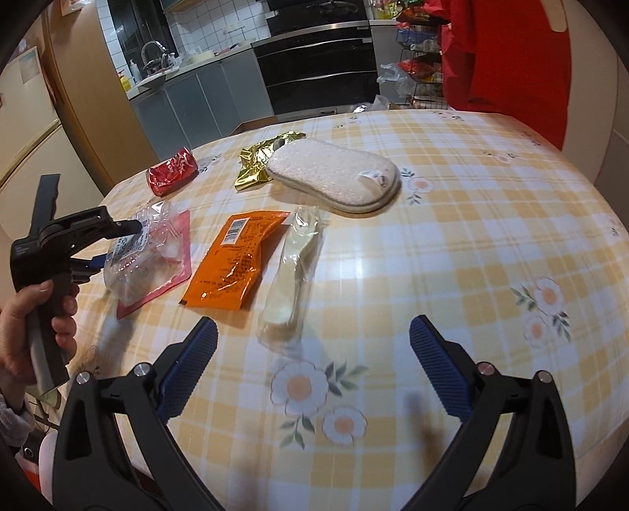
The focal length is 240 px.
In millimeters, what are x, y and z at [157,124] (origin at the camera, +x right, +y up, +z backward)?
(-910, 738, -1032)

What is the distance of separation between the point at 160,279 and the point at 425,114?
1.692ft

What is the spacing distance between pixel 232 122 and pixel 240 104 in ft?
0.641

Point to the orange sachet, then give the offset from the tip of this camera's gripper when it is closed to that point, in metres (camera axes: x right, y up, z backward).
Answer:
[235, 259], offset (-0.071, 0.030, -0.077)

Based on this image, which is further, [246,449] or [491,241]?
[491,241]

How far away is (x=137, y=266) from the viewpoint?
8.38 inches

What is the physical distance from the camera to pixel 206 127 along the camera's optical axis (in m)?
1.482

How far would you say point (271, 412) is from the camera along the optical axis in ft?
0.431

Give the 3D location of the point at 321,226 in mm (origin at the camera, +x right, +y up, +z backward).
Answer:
(6, 24, -228)

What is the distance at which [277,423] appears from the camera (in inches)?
4.95

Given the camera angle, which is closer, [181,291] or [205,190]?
[181,291]

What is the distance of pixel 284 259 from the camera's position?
0.195m

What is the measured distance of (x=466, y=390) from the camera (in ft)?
0.191

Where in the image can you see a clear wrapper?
(295, 267)

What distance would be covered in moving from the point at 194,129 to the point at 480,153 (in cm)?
167.6

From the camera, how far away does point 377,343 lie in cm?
15.0

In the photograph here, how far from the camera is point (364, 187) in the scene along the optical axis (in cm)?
22.8

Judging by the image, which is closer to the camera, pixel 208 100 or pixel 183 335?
pixel 183 335

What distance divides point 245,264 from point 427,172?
228 mm
